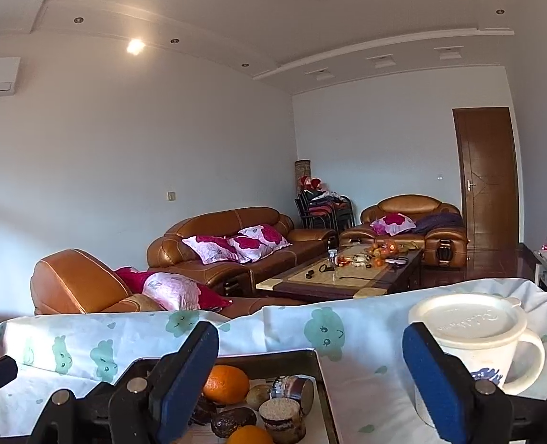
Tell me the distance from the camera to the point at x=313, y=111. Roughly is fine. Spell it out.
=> Fifteen feet.
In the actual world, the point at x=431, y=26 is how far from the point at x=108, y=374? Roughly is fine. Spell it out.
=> Thirteen feet.
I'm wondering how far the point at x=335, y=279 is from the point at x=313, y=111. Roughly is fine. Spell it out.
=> Twelve feet.
